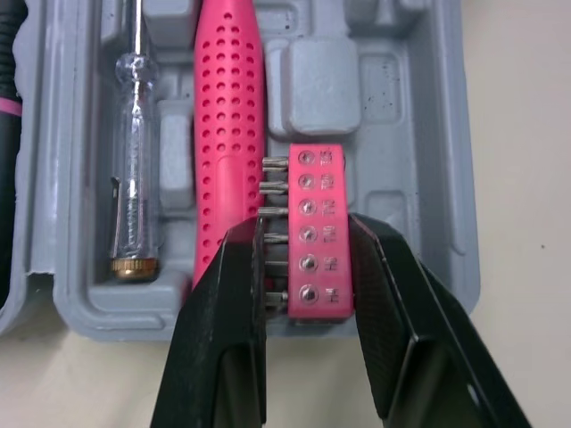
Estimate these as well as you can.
Query: gripper aperture needed for the pink bit holder?
Result: Approximately 0.6 inches.
Query: What's the camera's distance to the pink bit holder?
Result: Approximately 3.6 inches.
Query: Sanity check: how long is the pink bit holder really?
Result: Approximately 1.9 inches.
Query: Length of the straight line joining the pink bit holder and the hammer handle?
Result: Approximately 1.5 inches.
